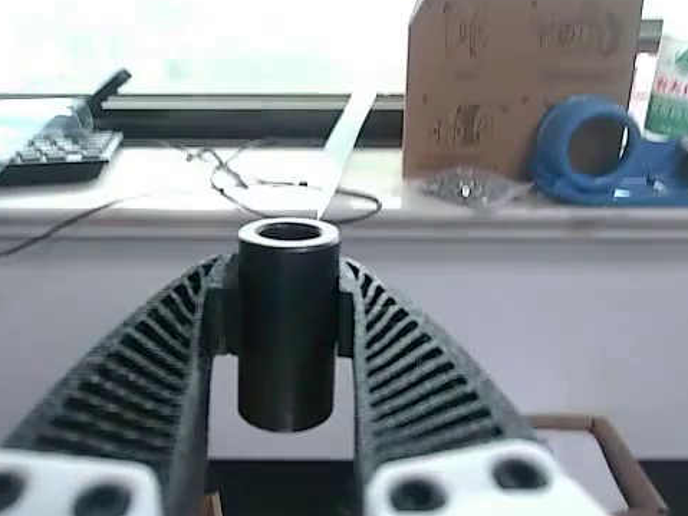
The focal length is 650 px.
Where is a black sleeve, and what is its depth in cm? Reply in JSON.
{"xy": [287, 331], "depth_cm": 12.5}
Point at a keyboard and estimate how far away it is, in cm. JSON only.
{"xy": [55, 151], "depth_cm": 54.4}
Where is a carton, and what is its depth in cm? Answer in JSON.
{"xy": [523, 66], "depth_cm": 50.0}
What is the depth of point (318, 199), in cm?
49.8
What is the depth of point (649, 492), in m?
0.500
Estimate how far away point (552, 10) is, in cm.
48.7
